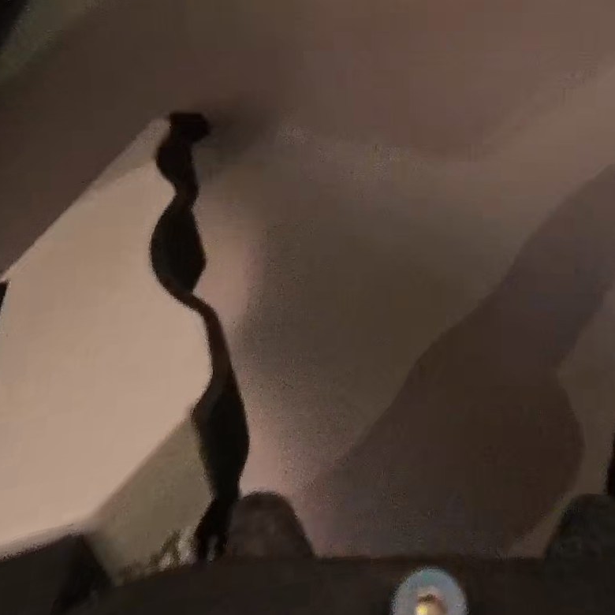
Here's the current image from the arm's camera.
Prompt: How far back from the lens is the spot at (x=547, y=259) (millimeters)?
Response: 139 millimeters or so.

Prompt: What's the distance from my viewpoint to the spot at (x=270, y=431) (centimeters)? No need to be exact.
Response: Estimated at 16 centimeters.

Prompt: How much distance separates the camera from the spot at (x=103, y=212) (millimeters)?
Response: That's 105 millimeters.

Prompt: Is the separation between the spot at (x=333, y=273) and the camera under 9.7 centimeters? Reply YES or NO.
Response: NO

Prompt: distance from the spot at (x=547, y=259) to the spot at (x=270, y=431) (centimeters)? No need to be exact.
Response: Roughly 7 centimeters in a straight line.

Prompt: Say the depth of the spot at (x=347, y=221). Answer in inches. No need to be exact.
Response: Its depth is about 6 inches.

